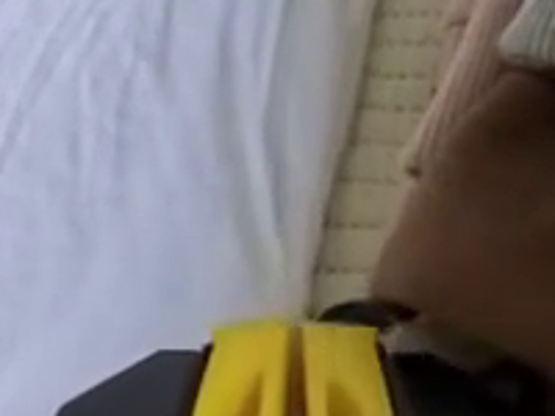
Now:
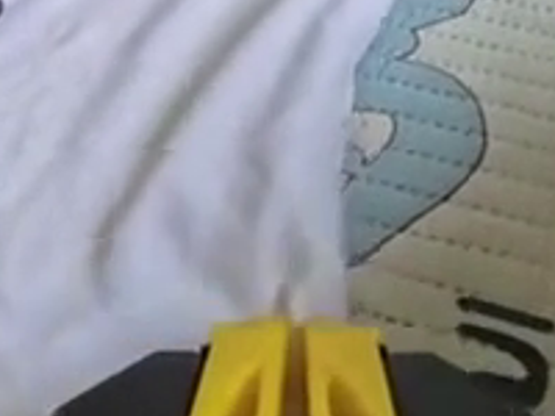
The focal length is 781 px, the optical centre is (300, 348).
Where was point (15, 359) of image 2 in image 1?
out of view
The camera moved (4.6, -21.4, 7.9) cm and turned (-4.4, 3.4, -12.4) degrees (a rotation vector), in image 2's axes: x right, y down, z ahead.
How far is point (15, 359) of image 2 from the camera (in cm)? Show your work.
Match in image 1: out of view, so can't triangulate
Depth ~ 19.9 cm
